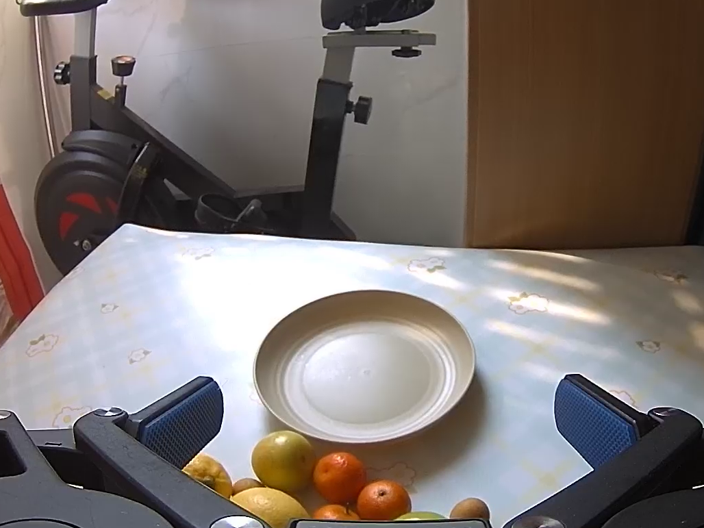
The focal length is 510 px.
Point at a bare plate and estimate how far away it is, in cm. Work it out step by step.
Pixel: (275, 356)
Edge pixels: (254, 367), (474, 367)
Apparent size = 474 − 254 = 220 px
Real size ≈ 19.5 cm
Distance from the camera = focal length × real size ÷ apparent size = 510 × 19.5 ÷ 220 = 45.2 cm
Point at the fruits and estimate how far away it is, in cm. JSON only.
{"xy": [337, 479], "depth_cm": 33.5}
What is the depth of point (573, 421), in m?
0.12
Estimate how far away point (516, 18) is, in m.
0.52
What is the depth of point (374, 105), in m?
1.19
